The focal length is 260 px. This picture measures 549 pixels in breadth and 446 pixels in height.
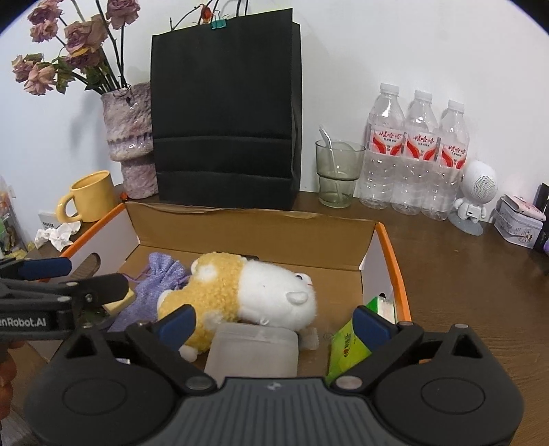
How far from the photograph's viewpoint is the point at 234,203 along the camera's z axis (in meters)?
0.426

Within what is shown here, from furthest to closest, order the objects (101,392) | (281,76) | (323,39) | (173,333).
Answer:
1. (323,39)
2. (281,76)
3. (173,333)
4. (101,392)

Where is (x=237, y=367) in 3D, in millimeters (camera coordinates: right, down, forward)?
(-26, 84, 163)

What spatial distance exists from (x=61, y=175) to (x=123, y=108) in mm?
581

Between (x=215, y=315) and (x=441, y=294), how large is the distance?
263 millimetres

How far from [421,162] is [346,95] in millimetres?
176

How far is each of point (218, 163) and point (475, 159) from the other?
49.4 centimetres

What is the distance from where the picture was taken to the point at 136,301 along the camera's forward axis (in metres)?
0.212

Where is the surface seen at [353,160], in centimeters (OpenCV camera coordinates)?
(12.6, -14.0, 38.6)

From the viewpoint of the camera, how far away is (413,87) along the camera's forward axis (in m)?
0.339

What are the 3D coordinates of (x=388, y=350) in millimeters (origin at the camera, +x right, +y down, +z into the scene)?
(35, 32, 69)

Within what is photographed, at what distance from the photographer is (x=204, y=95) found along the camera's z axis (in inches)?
13.26

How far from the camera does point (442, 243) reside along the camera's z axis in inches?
14.05

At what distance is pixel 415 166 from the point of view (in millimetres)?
376

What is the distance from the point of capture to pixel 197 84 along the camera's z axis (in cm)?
32.9

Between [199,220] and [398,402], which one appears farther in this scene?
[199,220]

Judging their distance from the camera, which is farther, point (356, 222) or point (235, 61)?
point (235, 61)

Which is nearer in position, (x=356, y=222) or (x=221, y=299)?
(x=221, y=299)

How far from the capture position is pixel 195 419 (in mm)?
42

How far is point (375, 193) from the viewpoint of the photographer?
0.432 m

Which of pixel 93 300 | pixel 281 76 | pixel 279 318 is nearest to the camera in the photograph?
pixel 93 300

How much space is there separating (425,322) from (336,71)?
1.363 ft

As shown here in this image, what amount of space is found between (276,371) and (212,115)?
362 mm
